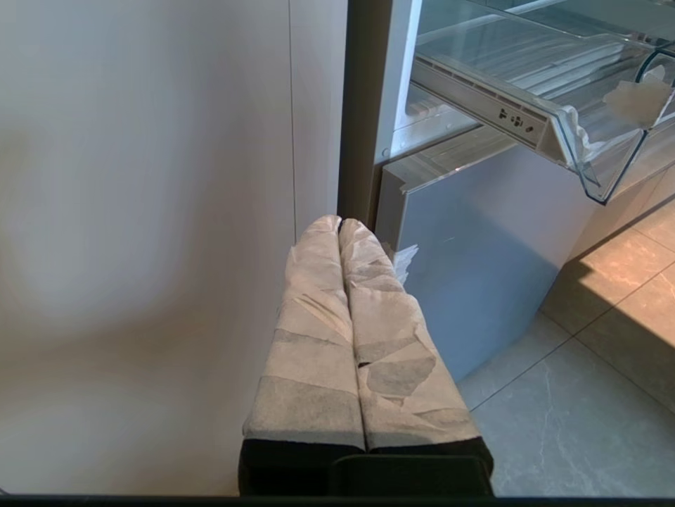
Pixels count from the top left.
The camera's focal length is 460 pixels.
| camera depth of the pale cabinet panel at x=58, y=211 | 38.7 cm. |
| measured depth of point x=47, y=253 | 40.6 cm. |
| closer to viewer point x=98, y=217 vs point x=317, y=137 | Point x=98, y=217. |
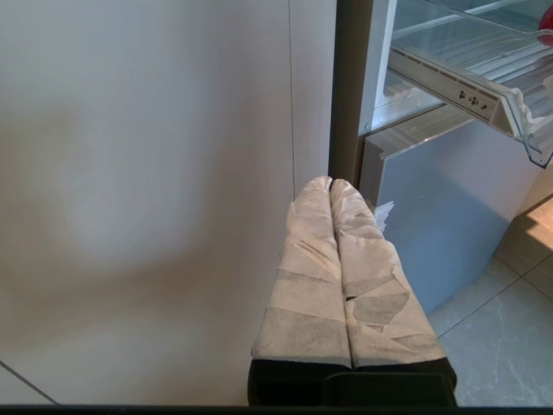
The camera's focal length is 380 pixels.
| camera depth of point x=30, y=380 | 57.2 cm. |
| measured depth of the drawer at x=540, y=135 | 44.1 cm. |
| closer to viewer point x=17, y=376 vs point x=436, y=237 | Point x=17, y=376. |
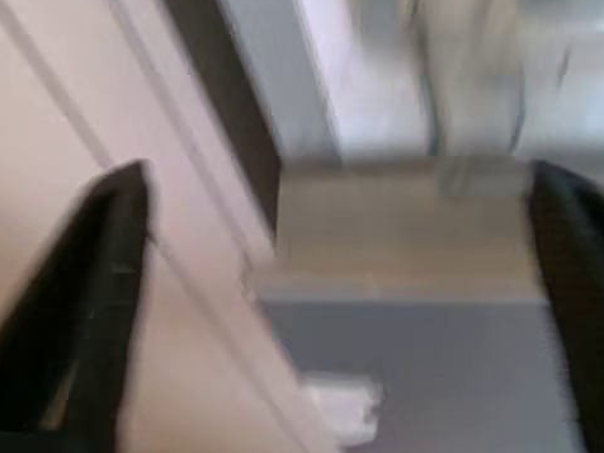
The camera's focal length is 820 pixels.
| camera depth of point x=531, y=76 | 32.2 cm. |
| measured depth of point x=437, y=190 | 35.4 cm. |
| closer to viewer point x=519, y=18 vs point x=543, y=358 | Point x=519, y=18. |
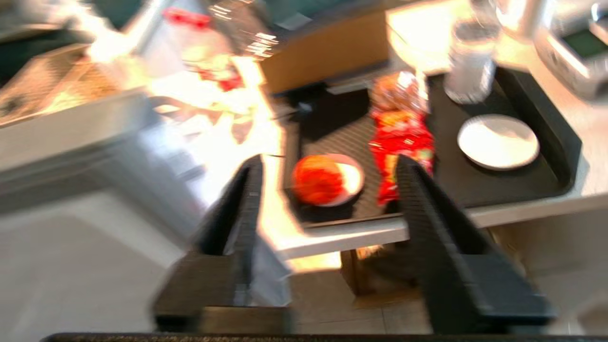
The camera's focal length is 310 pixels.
| camera depth of point x=270, y=198 | 57.7 cm. |
| measured depth of the red snack packet at x=402, y=131 | 51.8 cm. |
| closer to viewer point x=471, y=207 vs point x=379, y=128 | Point x=471, y=207. |
